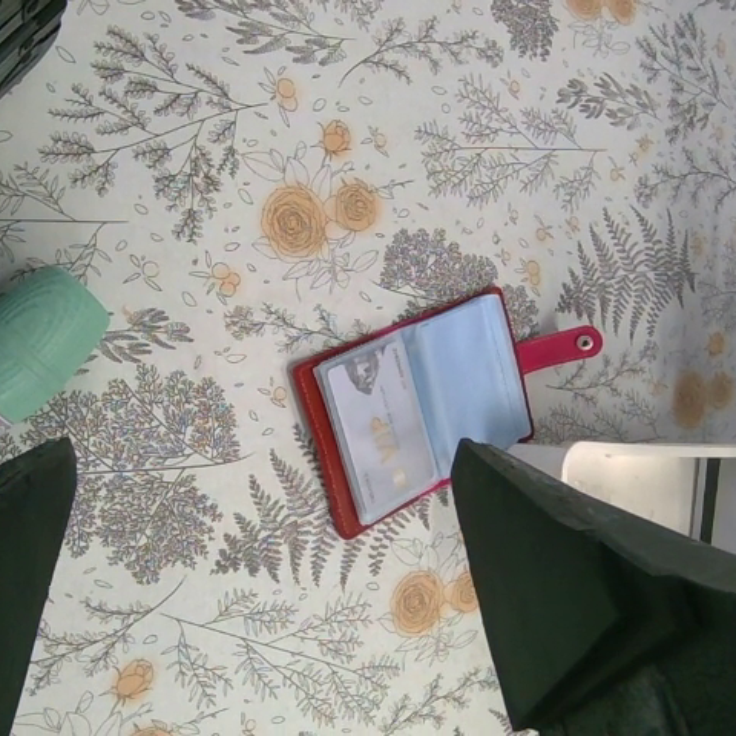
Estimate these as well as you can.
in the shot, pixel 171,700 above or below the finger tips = below
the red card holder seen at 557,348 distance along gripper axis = 0.21 metres
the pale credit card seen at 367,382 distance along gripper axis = 0.15 metres
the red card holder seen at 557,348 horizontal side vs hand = right
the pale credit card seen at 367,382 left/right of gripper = right
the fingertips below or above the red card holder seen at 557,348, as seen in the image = below
